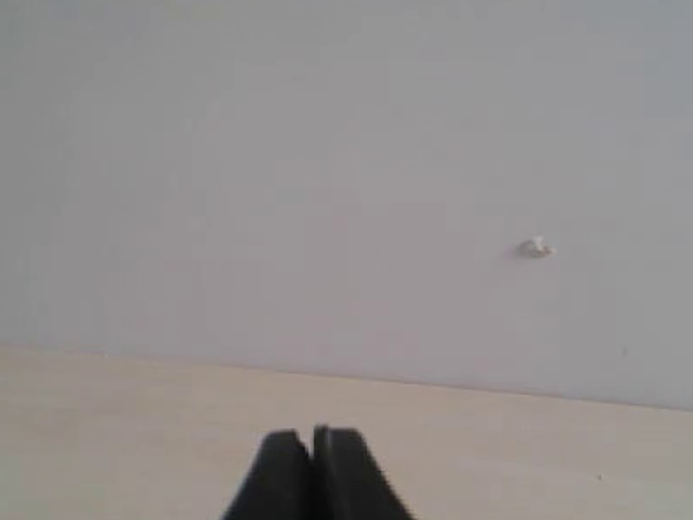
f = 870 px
1. Is the separation between point (284, 402) and the camera under 40 cm? Return JSON.
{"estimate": false}
2. If I'm looking through this camera, how far away is point (44, 108) in cm? Return JSON.
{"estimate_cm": 61.8}
3. Which sits further from the lens, point (411, 37) or point (228, 309)? Return JSON.
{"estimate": "point (228, 309)"}
4. If I'm looking through this camera, how far away is point (145, 252) in cm? Return JSON.
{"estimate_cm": 66.6}
5. Measure the straight-line distance from point (443, 182) to point (145, 252). Report lengths in cm. Return JSON.
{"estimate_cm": 23.4}
6. Tell me how far into the scene point (57, 325) sits, measured from the camera. Report lengths in cm. Return JSON.
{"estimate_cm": 69.6}
7. How far does the camera sit from point (443, 182) in cm? Return JSON.
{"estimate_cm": 63.8}
